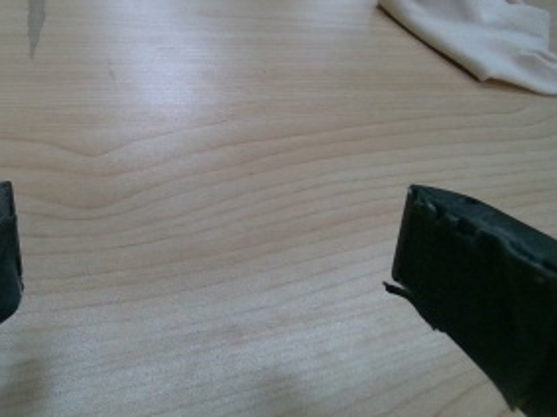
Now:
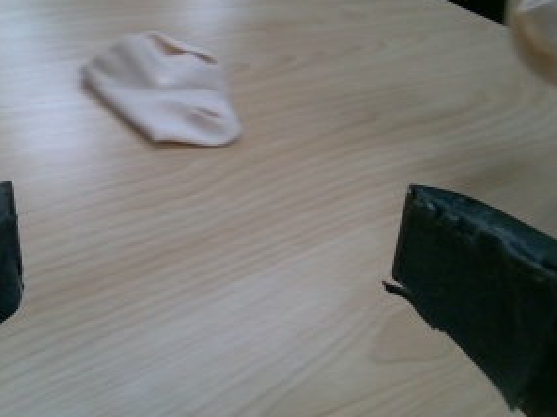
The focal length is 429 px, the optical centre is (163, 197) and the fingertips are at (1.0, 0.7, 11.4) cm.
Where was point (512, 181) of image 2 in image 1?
out of view
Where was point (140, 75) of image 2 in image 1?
[461, 7]
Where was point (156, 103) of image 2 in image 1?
[479, 39]
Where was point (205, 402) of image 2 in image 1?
out of view
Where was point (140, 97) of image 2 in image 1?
[459, 31]
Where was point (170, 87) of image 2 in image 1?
[491, 25]
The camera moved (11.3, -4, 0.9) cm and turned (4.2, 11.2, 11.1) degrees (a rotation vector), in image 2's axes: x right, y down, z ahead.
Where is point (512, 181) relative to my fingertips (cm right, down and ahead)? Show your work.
Match in image 1: out of view, so can't triangulate
Depth ≈ 27.0 cm
Right of the camera ≈ 22.2 cm
Down from the camera ≈ -1.0 cm
Offset = (right, down, depth) - fingertips = (22.2, -1.0, 27.0) - (1.0, 0.7, 11.4) = (21.2, -1.7, 15.6) cm
Between the fingers? no
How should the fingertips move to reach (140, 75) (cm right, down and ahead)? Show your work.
Match in image 1: (461, 7)
Lens distortion: small
Corrected for the turn = (461, 7) rotated by (-4.2, -11.2, -11.1) degrees = (311, 20)
Disparity in x = 311 - 140 = 171 px
Pixels from centre = 311 - 163 = 148 px
Depth = (focal length · move right - pixels from centre · move ahead) / disparity = (429 · 11.3 - 148 · 0.9) / 171 = (4847.7 - 133.2) / 171 = 4714.5 / 171 = 27.6 cm
Right of the camera = (x - centre x) · depth / focal length = (140 - 163) · 27.6 / 429 = -1.5 cm
Down from the camera = (y - centre y) · depth / focal length = (75 - 197) · 27.6 / 429 = -7.8 cm
Offset = (right, down, depth) - fingertips = (-1.5, -7.8, 27.6) - (1.0, 0.7, 11.4) = (-2.5, -8.5, 16.2) cm
Between the fingers? no
